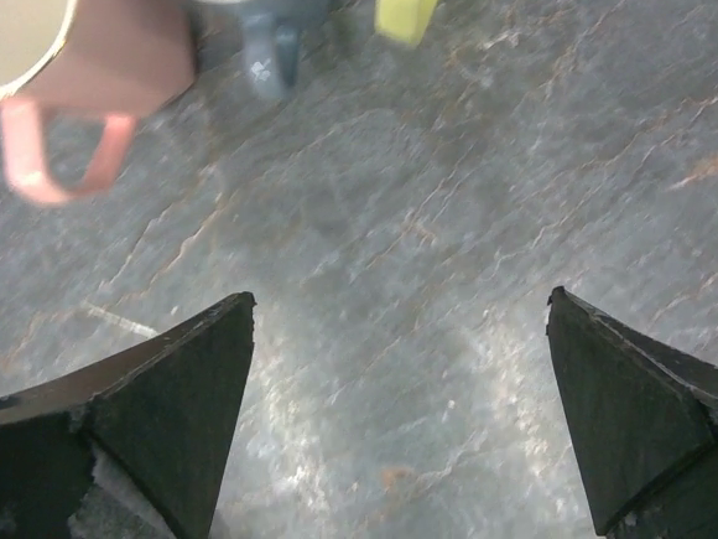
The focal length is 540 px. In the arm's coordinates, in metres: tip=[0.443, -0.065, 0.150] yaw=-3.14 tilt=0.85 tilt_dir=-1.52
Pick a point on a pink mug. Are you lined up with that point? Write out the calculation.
Pink mug: pixel (38, 30)
Going straight down, the gripper lands at: (418, 263)
Gap right in the picture ≈ -0.141 m
Gap up in the picture ≈ 0.094 m
Picture right, in the arm's axes = (cos(yaw), sin(yaw)) = (cos(-3.14), sin(-3.14)) = (-1.000, -0.002)
Picture up, in the arm's axes = (-sin(yaw), cos(yaw)) = (0.002, -1.000)
Move = gap right × picture right + gap up × picture up = -0.141 × (-1.000, -0.002) + 0.094 × (0.002, -1.000) = (0.141, -0.094) m
New position = tip + move = (0.443, -0.065) + (0.141, -0.094) = (0.584, -0.159) m
Length of the move = √(0.141² + (-0.094)²) = 0.169 m
Lined up (within 0.02 m)? 0.169 ≥ 0.02, so no
